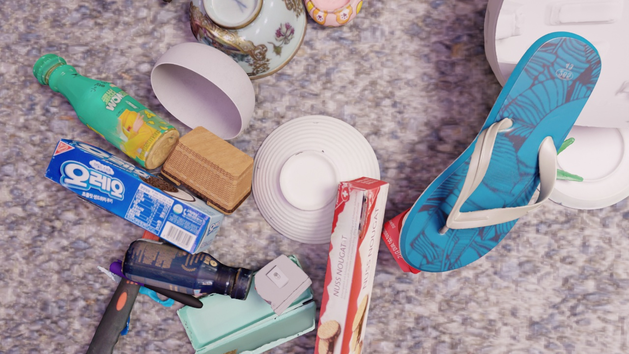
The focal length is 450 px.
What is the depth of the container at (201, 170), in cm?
59.2
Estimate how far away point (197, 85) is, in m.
0.545
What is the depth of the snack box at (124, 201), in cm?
58.6
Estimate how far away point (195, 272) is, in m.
0.552
